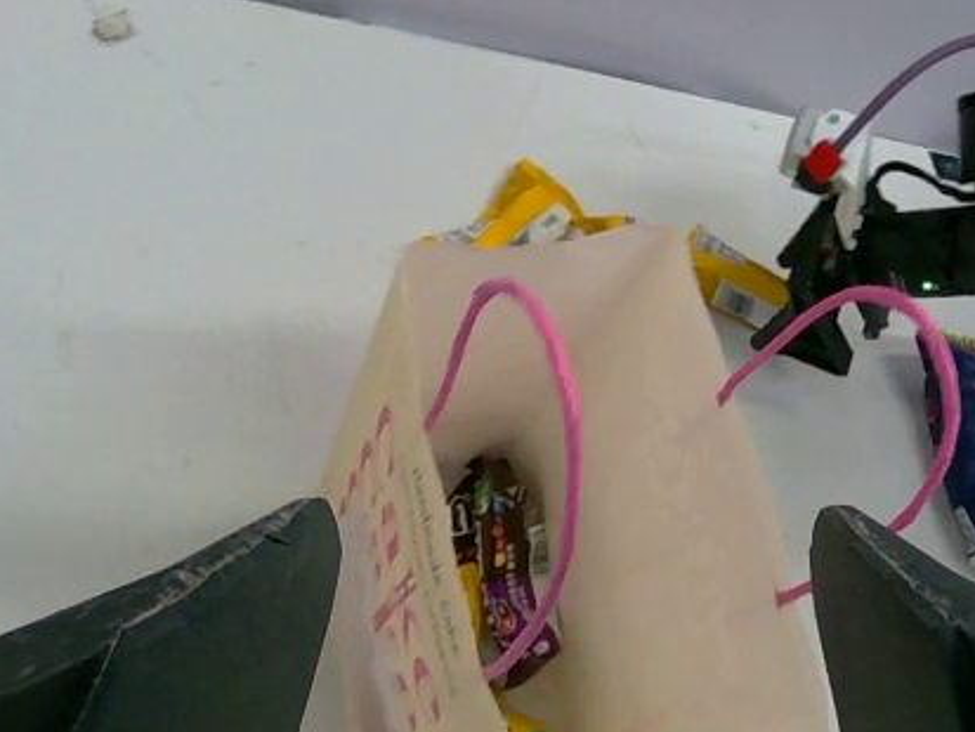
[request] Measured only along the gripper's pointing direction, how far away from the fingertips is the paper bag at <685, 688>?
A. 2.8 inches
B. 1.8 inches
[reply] A
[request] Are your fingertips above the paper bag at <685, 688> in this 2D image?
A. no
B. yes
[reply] B
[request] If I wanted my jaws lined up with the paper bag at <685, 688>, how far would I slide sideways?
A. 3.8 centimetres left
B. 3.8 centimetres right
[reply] B
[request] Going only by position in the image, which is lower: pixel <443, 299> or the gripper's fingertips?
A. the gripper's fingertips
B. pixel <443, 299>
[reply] A
